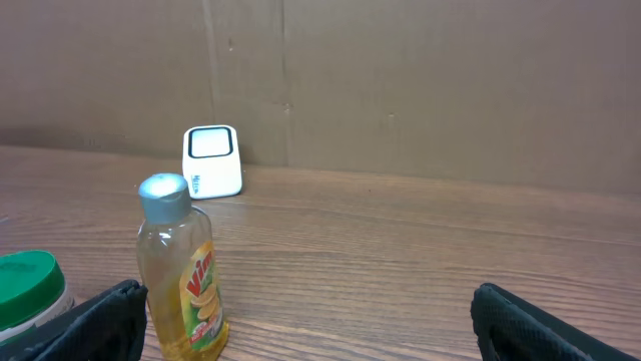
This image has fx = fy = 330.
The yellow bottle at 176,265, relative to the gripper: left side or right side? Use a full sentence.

Relative to the end effector, the yellow bottle at 176,265 falls on the left.

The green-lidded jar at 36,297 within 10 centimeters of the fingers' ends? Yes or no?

no

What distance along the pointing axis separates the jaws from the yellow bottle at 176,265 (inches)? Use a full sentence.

Projected onto the approach axis, the distance from the fingertips to the yellow bottle at 176,265 comes to 4.2 inches.

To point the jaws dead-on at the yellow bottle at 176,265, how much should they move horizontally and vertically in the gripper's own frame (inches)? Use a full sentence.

The sideways and vertical offset from the gripper's axis to the yellow bottle at 176,265 is 3.9 inches to the left and 3.0 inches down.

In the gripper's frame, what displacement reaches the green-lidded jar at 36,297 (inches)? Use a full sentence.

The hand-frame displacement from the fingertips to the green-lidded jar at 36,297 is 7.3 inches to the left, 3.5 inches down and 3.5 inches forward.

